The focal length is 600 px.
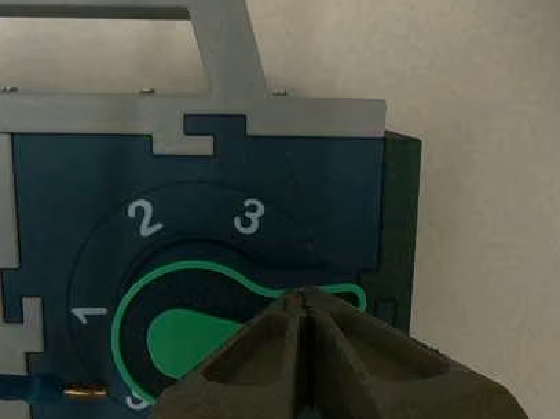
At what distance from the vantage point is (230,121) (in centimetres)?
15.5

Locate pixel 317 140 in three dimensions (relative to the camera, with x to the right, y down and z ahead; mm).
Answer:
(10, -18, 157)

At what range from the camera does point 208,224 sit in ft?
0.525

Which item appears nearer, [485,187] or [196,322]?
[196,322]

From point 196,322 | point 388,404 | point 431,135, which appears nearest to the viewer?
point 388,404

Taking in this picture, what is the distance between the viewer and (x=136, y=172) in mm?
156

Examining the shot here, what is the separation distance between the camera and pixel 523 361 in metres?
0.271

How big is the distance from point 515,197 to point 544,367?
0.081 meters

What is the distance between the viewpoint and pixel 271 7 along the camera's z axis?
0.768ft

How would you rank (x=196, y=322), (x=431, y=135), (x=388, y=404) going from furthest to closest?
(x=431, y=135) > (x=196, y=322) > (x=388, y=404)

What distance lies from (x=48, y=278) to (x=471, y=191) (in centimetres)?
17.3

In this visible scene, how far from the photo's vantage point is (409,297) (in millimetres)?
168

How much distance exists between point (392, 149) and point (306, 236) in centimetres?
3.3

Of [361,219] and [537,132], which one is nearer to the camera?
[361,219]

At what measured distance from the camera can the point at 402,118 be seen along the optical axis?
24.6 centimetres

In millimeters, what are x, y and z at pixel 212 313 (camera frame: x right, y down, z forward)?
(-17, 27, 152)

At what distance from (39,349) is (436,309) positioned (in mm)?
168

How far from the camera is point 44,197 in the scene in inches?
6.15

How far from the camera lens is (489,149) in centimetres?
25.0

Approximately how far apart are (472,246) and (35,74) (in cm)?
19.5

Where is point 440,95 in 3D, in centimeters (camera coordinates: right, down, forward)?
(6.5, -4.7, 24.5)

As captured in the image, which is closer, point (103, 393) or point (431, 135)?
point (103, 393)

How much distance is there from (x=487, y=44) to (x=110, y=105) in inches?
6.30
